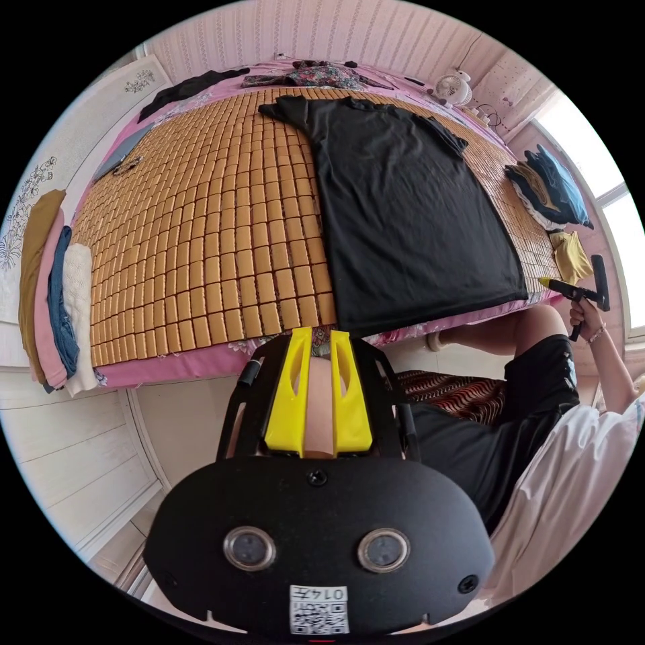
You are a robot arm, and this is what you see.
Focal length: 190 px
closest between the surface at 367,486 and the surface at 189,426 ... the surface at 367,486
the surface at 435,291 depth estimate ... 246mm
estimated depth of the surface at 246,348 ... 222mm
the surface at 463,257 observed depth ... 255mm
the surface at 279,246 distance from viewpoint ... 223mm
